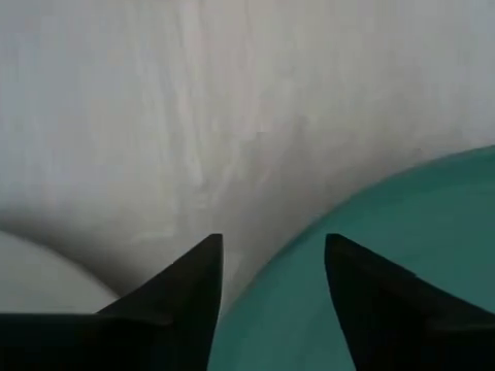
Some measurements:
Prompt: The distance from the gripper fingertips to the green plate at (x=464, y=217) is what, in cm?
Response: From the fingertips, the distance to the green plate at (x=464, y=217) comes to 8.9 cm.

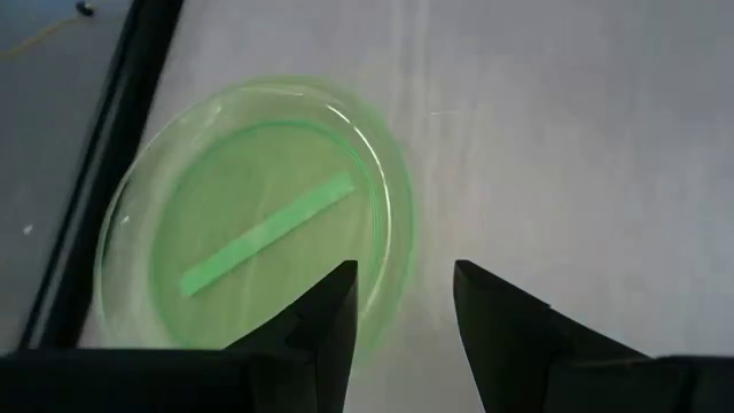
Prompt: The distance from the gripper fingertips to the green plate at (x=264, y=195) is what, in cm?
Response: From the fingertips, the distance to the green plate at (x=264, y=195) comes to 9.2 cm.

